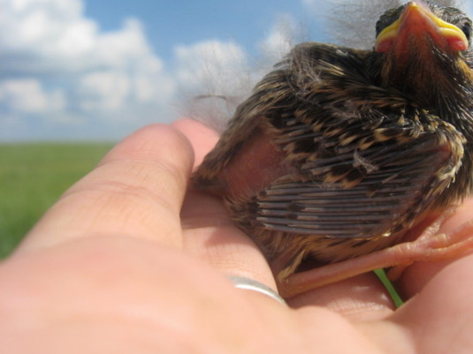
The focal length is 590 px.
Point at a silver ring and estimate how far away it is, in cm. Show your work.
Pixel: (255, 287)
Edge pixels: (227, 276), (286, 304)
Size in the image = √((286 - 227)² + (304 - 276)²) = 65 px
Real size ≈ 1.1 cm
Depth = focal length · real size / size in the image = 590 · 1.1 / 65 = 10.0 cm
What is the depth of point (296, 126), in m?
0.11
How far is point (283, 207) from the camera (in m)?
0.11
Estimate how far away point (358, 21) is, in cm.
14.0
